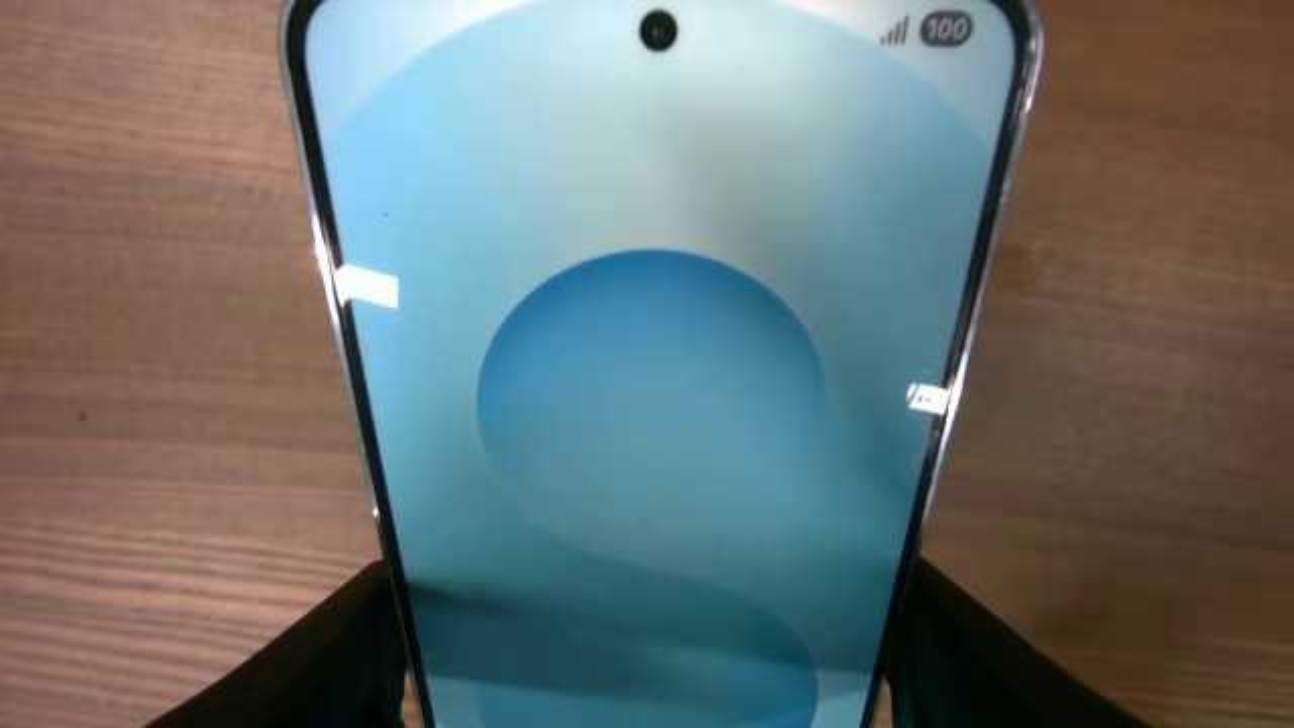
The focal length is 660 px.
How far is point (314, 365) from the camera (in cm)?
21.0
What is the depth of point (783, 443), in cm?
7.8
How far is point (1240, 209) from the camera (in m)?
0.207
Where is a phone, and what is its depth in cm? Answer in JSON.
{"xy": [658, 195], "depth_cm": 6.8}
